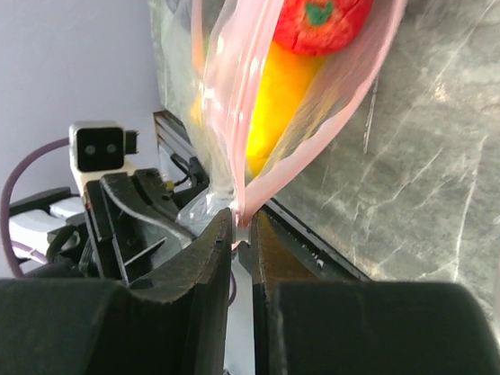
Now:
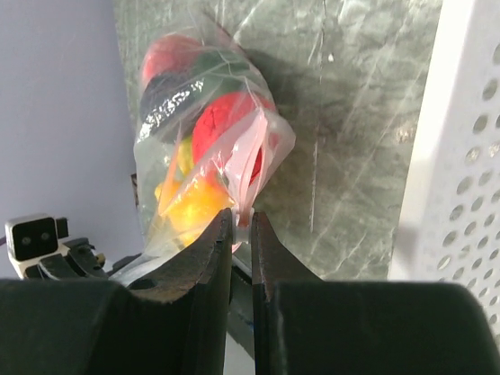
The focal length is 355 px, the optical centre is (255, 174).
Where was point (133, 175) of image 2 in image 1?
[155, 113]
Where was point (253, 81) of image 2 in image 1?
out of view
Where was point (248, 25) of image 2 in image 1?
out of view
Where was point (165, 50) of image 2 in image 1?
out of view
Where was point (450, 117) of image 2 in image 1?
out of view
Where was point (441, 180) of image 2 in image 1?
out of view
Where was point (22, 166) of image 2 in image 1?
[40, 94]
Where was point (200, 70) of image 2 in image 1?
out of view
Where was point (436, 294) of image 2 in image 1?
on the gripper
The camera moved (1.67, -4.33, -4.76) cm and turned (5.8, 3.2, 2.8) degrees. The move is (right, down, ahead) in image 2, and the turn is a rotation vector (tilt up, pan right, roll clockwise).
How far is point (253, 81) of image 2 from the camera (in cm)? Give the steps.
Same point in image 1: out of view, so can't triangulate
Depth by eye ≈ 26.3 cm
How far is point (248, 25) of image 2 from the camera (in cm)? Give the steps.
Same point in image 1: out of view, so can't triangulate
Depth by eye ≈ 31.6 cm
